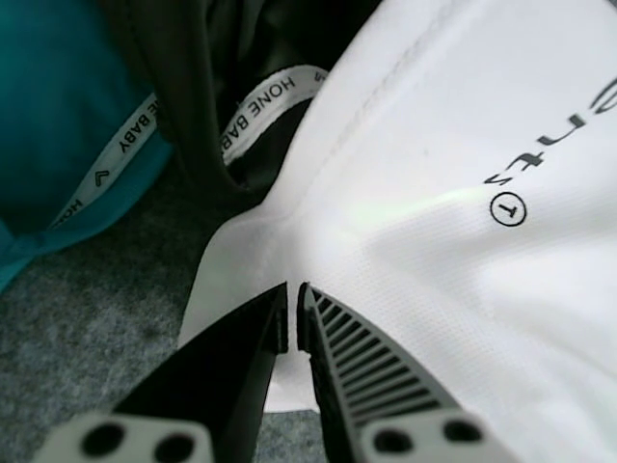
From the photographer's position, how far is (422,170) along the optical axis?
139mm

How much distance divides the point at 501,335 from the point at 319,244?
6.7 centimetres

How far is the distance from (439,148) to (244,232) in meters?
0.067

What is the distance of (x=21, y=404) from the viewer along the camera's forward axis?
0.138 m

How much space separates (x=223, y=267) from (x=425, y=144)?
7.5 cm

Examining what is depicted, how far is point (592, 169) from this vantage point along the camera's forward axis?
14.1 cm

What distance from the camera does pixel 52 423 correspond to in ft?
0.454

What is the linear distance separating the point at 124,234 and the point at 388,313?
89 millimetres

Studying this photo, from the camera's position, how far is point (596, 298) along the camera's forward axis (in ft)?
0.474

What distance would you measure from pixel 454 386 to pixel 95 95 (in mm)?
146

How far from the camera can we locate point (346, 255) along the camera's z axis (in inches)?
5.53

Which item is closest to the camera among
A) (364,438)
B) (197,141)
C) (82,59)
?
(364,438)

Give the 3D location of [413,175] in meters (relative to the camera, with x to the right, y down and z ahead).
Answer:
(0.034, -0.018, 0.139)

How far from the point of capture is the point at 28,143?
13.2cm

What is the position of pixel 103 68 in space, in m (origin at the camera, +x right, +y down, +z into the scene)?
(-0.062, -0.050, 0.133)

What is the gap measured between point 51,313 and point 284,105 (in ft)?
0.329

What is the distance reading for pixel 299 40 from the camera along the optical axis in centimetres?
11.6

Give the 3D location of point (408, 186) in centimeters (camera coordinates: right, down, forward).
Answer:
(3.2, -1.5, 14.0)

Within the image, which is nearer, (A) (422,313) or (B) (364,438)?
(B) (364,438)

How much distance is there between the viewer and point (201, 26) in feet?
0.293

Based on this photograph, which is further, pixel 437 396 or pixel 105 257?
pixel 105 257

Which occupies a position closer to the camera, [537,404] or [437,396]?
[437,396]

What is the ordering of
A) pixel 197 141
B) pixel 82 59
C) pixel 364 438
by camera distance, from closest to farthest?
1. pixel 364 438
2. pixel 197 141
3. pixel 82 59
